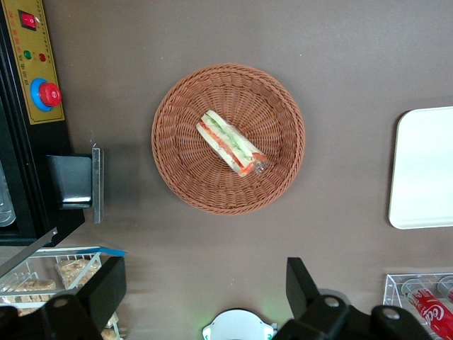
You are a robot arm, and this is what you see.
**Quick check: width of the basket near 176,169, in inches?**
Around 11.4 inches.

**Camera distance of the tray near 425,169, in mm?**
Around 575 millimeters.

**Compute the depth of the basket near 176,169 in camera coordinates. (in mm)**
Around 568 millimeters.

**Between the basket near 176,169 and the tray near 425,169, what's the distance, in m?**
Around 0.522 meters.

